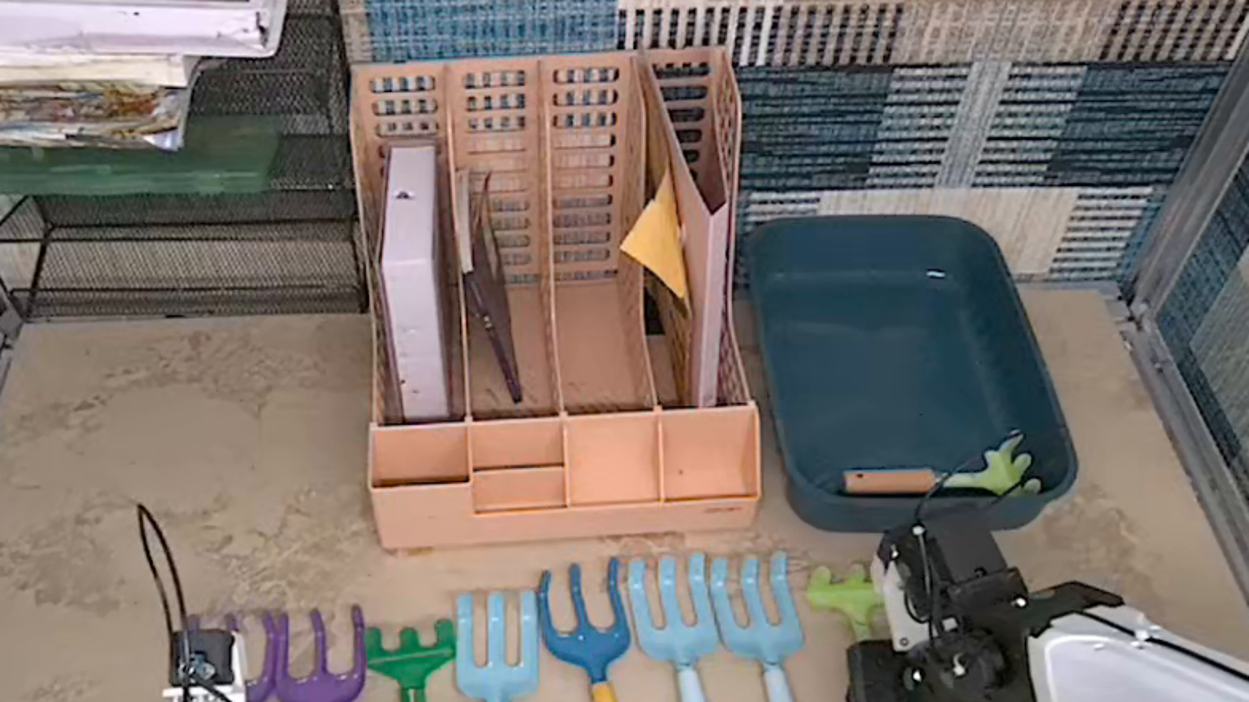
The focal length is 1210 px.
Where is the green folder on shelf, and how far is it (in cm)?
(210, 158), 103.2 cm
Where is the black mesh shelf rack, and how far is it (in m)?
(256, 193), 0.968 m
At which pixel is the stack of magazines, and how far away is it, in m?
(26, 97), 0.839 m
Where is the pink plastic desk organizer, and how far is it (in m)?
(529, 265), 1.223 m
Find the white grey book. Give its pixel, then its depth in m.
(414, 245), 0.984 m
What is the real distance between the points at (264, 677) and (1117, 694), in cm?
63.0
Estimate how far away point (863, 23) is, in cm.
104.7
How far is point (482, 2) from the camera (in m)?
1.023
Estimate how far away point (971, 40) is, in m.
1.064
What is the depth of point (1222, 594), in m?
1.027
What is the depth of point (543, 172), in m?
1.144
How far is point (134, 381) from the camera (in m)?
1.184
